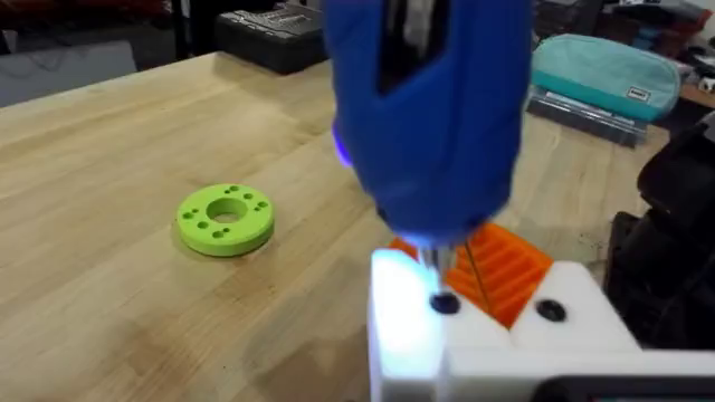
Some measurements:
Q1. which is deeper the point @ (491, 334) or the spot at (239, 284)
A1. That would be the spot at (239, 284).

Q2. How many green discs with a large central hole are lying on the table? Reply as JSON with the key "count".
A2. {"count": 1}

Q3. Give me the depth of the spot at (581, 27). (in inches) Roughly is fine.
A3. Around 62 inches.

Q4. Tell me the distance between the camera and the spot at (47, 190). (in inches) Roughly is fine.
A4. 16 inches.

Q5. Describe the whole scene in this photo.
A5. A light wooden table fills most of the view, with a flat green disc that has holes in it lying on the left side. Blurry blue, white and orange parts are close to the camera. Farther back are a black case and a teal zippered pouch, with more clutter behind the table.

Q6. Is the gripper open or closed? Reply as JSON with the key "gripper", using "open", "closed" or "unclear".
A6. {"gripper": "unclear"}

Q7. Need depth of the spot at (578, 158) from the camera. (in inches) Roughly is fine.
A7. Roughly 25 inches.

